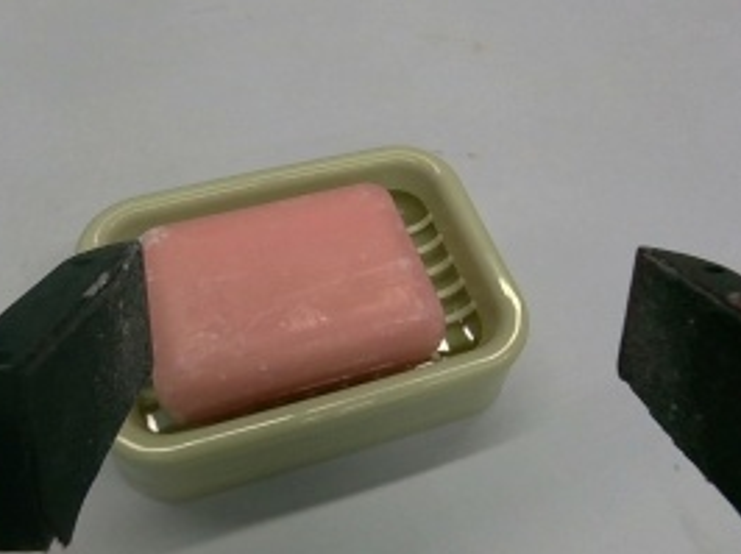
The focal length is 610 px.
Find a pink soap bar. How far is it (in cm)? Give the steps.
Location: (291, 293)
Edges: (262, 204), (309, 393)
Size in pixels = sqrt((309 - 262)^2 + (393 - 204)^2) = 195 px
Actual size ≈ 5.4 cm
Distance from the camera = focal length * actual size / size in pixels = 610 * 5.4 / 195 = 16.9 cm
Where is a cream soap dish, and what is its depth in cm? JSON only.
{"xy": [466, 354], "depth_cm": 16.6}
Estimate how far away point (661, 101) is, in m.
0.27
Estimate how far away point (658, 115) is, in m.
0.27
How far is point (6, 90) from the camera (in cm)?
25.9
